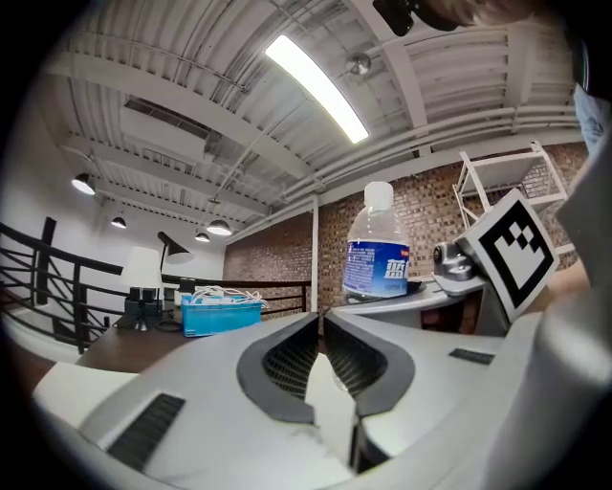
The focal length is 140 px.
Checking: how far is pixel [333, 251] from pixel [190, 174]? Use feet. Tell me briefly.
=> Close to 10.3ft.
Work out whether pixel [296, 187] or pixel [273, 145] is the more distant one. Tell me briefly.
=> Pixel [296, 187], it's more distant.
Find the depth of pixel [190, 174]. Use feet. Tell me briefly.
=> The camera is 7.3ft from pixel [190, 174].
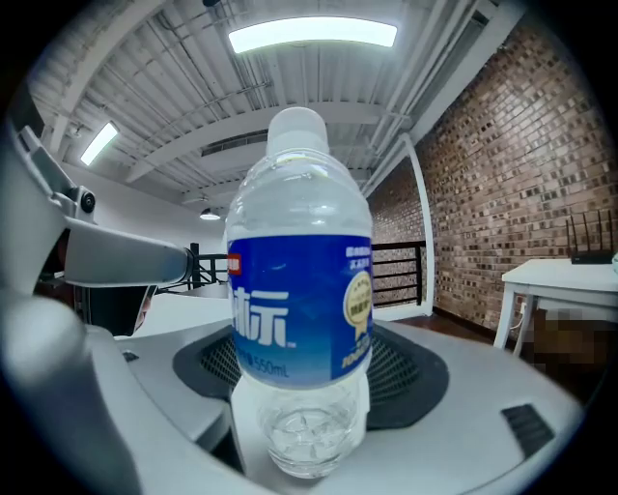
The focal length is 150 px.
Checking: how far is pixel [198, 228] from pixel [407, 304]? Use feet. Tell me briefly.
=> Close to 17.9ft.
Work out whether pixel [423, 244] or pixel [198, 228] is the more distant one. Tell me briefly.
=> Pixel [198, 228], it's more distant.
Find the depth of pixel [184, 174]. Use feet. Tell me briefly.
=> The camera is 8.3ft from pixel [184, 174].
